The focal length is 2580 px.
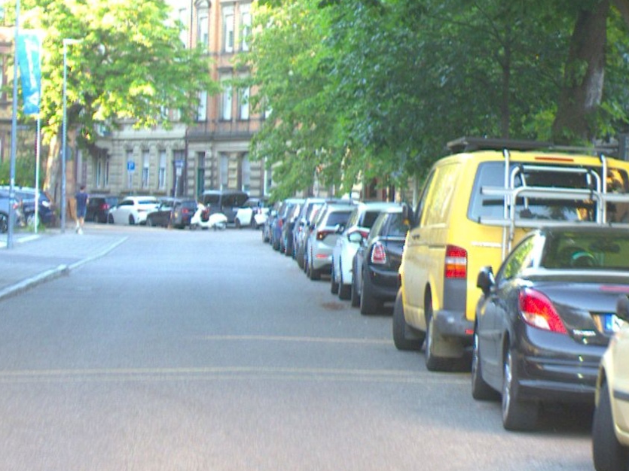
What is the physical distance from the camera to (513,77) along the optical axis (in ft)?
161

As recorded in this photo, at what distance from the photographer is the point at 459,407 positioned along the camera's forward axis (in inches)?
733

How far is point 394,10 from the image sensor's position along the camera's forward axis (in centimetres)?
4869

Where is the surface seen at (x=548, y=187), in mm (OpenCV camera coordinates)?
(1969, -399, 21796)

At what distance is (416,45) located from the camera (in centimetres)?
4802

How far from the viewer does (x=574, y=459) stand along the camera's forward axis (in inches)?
608

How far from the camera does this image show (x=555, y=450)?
15.9 meters

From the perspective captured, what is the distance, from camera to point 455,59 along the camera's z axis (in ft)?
155

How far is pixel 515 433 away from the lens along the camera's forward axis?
16885 millimetres

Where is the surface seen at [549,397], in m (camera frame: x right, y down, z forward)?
(1.54, 1.05, 16.93)

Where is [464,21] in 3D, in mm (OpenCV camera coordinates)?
(2897, -4111, 49848)

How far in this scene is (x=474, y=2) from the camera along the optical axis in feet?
157
